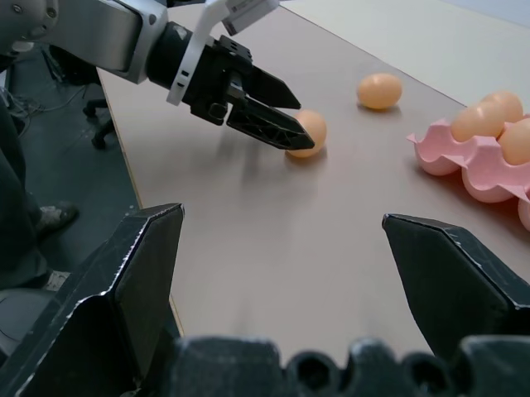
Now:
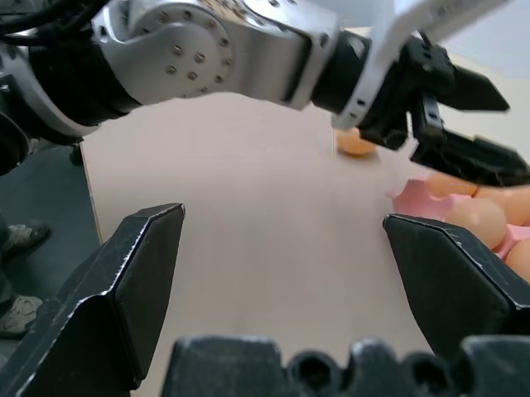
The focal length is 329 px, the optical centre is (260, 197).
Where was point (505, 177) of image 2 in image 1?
moved
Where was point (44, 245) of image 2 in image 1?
[74, 224]
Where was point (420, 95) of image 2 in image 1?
moved
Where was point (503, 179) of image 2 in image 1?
moved
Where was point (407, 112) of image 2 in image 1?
moved
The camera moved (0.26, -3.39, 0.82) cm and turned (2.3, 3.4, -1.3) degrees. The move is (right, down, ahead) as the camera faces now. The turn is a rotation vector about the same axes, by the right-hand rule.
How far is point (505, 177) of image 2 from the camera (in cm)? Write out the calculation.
Match in image 1: it moved, so can't triangulate
Depth by eye ≈ 18.2 cm
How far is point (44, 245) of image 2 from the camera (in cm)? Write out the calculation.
Match in image 1: (74, 224)
Lens distortion: small
Without the rotation = (74, 224) rotated by (-2.3, -3.4, 1.3) degrees = (46, 234)
Parallax in y = 234 - 245 = -11 px
Pixels from centre = 234 - 197 = 37 px
Depth = (focal length × move down - pixels from centre × move ahead) / parallax = (329 × (-3.39) - 37 × 0.82) / (-11) = (-1115.31 - 30.34) / (-11) = -1145.65 / (-11) = 104.2 cm
